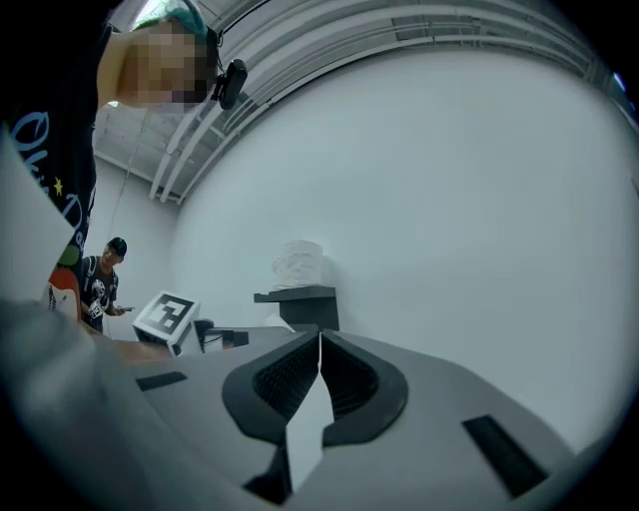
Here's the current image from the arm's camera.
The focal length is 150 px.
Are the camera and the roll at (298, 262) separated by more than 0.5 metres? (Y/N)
N
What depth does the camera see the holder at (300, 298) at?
0.266 metres
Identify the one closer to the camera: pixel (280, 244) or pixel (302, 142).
pixel (280, 244)
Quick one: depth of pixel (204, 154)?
1.353 metres
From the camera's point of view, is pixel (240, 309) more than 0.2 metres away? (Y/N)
Y
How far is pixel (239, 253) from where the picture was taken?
0.573 metres
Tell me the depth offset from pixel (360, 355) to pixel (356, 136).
0.365 metres
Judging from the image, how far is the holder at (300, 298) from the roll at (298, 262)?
0.070 metres
